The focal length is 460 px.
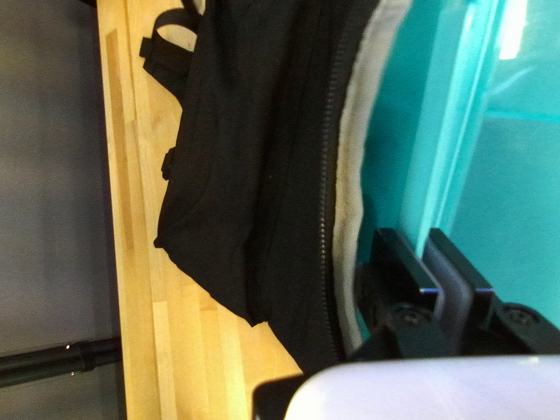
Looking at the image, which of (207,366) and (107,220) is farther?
(107,220)

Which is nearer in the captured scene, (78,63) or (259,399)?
(259,399)

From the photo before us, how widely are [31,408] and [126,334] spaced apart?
0.679ft

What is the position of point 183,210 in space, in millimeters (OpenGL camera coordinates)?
(-93, -1, -435)

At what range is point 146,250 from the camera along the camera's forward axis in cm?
58.7

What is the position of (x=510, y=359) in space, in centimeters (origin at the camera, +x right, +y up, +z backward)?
(4.1, -2.7, -8.6)

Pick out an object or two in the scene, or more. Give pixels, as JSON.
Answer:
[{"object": "lunch box", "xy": [556, 184]}]

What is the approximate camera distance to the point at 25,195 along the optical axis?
2.299 feet

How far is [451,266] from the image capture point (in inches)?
5.35

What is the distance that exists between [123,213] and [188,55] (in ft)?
0.786

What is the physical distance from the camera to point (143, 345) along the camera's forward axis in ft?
1.899

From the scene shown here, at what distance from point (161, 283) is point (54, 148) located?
0.358 meters

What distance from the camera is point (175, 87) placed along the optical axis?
1.710ft

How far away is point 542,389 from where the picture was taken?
0.079 metres

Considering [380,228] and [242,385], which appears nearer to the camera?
[380,228]

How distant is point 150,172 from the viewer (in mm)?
593

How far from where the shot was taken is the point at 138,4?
62.8 centimetres

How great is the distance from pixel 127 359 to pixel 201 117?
0.359 m
